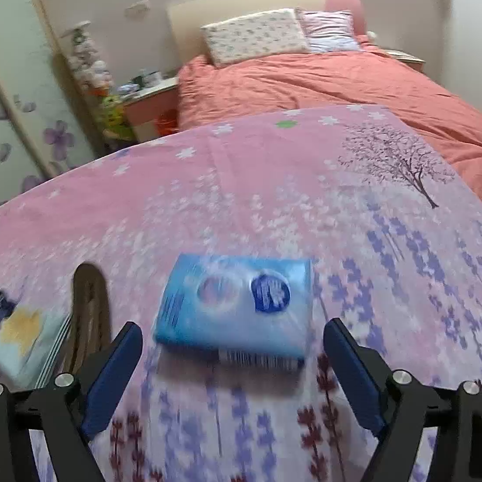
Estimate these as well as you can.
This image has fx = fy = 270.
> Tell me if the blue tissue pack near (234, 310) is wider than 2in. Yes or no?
yes
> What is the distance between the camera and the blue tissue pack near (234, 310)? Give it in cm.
11.6cm from the camera.
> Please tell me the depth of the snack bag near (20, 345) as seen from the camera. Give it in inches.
It's roughly 4.7in from the lens.
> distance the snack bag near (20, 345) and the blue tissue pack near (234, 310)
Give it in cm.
It comes to 13.5cm.
